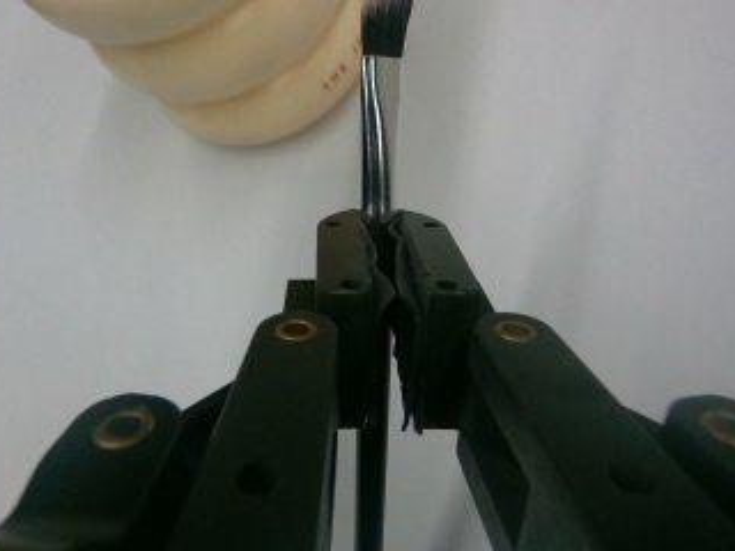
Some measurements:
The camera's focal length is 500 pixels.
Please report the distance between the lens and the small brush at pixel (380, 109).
11.2 centimeters
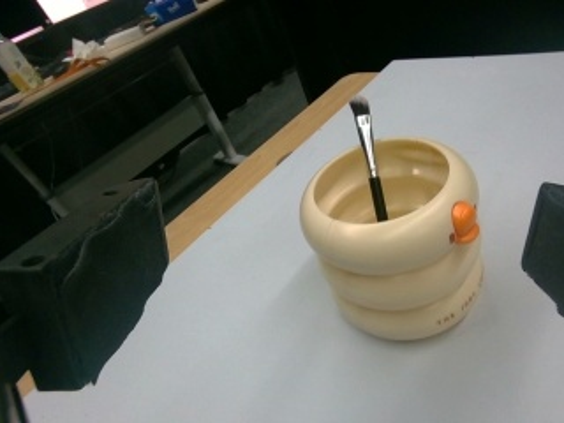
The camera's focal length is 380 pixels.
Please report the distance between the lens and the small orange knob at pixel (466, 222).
17.9 centimeters
